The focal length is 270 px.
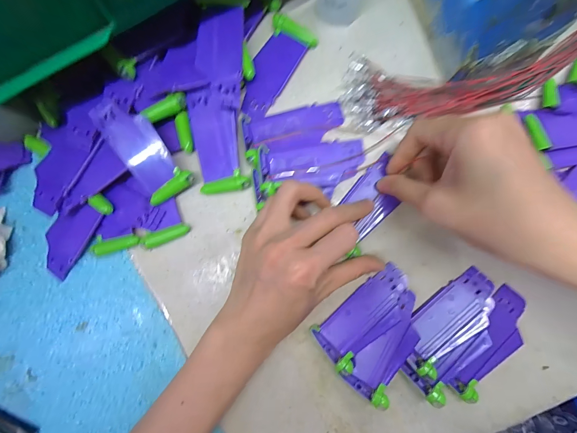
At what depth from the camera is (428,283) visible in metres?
0.23

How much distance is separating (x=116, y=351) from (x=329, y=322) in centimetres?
19.1

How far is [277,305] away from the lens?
186 mm

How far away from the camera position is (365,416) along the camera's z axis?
22.5 cm

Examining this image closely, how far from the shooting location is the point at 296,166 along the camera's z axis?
0.23m

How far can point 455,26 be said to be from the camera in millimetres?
205

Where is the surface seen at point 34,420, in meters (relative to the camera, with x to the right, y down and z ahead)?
(-0.226, 0.181, 0.243)

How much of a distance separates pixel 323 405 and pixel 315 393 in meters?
0.01

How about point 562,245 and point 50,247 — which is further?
point 50,247

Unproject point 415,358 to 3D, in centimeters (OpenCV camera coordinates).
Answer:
(9.9, 11.1, 21.3)

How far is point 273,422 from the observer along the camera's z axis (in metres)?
0.23

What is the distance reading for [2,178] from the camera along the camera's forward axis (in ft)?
0.82

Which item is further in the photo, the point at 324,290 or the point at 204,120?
the point at 204,120

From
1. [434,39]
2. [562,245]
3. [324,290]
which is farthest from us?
[434,39]

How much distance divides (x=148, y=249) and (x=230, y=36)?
0.20 metres

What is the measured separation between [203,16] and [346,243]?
8.43 inches

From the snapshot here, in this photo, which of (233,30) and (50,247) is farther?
(50,247)

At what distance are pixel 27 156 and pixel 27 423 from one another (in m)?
0.24

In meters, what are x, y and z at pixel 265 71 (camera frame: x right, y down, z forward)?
(-0.021, -0.128, 0.243)

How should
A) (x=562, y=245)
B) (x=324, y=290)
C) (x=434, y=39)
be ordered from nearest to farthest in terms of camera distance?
(x=562, y=245) → (x=324, y=290) → (x=434, y=39)

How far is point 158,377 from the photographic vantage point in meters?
0.24

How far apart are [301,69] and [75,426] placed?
1.229 feet

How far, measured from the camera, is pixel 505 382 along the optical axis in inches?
8.52
